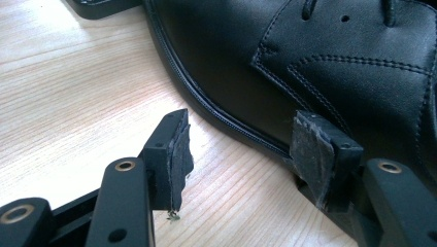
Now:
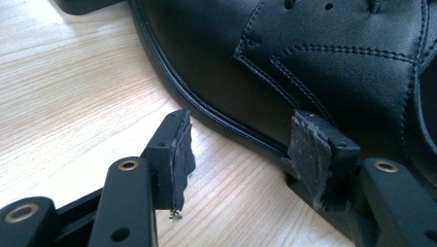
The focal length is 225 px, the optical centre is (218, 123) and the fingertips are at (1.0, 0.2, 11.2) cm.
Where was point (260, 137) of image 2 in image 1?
[271, 141]
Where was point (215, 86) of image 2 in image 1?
[230, 92]
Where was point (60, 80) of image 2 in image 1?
[77, 83]
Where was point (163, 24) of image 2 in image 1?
[180, 30]
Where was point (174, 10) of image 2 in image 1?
[191, 18]
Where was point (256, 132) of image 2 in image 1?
[268, 136]
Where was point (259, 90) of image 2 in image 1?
[274, 96]
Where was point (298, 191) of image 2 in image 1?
[307, 194]
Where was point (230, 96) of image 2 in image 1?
[244, 101]
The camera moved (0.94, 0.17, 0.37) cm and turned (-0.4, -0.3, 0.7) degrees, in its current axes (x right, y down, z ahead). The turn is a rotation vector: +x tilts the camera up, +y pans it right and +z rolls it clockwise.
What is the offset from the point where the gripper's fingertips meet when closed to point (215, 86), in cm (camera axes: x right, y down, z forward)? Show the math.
Match in image 1: (230, 92)
Lens distortion: small
Without the rotation = (230, 92) rotated by (0.4, 0.3, -0.7) degrees = (231, 90)
Parallax in x = 231 - 215 = 16 px
Pixels from centre = 231 - 218 = 13 px
Depth = (focal length * move right - pixels from centre * move ahead) / parallax = (225 * 0.94 - 13 * 0.37) / 16 = (211.5 - 4.81) / 16 = 206.69 / 16 = 12.9 cm
Right of the camera = (x - centre x) * depth / focal length = (215 - 218) * 12.9 / 225 = -0.2 cm
Down from the camera = (y - centre y) * depth / focal length = (86 - 123) * 12.9 / 225 = -2.1 cm
From the fingertips = (right, down, depth) - fingertips = (-0.2, -2.1, 12.9) - (1.0, 0.2, 11.2) = (-1.2, -2.3, 1.7) cm
If I closed now, would that point be between the fingertips? no
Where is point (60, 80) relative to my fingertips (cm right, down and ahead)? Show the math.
Match in image 1: (77, 83)
Lens distortion: small
Without the rotation = (77, 83) rotated by (0.4, 0.3, -0.7) degrees = (78, 83)
Parallax in x = 78 - 60 = 18 px
Pixels from centre = 78 - 218 = -140 px
Depth = (focal length * move right - pixels from centre * move ahead) / parallax = (225 * 0.94 - (-140) * 0.37) / 18 = (211.5 - (-51.8)) / 18 = 263.3 / 18 = 14.6 cm
Right of the camera ≈ -10.4 cm
Down from the camera ≈ -2.8 cm
From the fingertips = (right, down, depth) - fingertips = (-10.4, -2.8, 14.6) - (1.0, 0.2, 11.2) = (-11.4, -3.0, 3.4) cm
If I closed now, would that point be between the fingertips? no
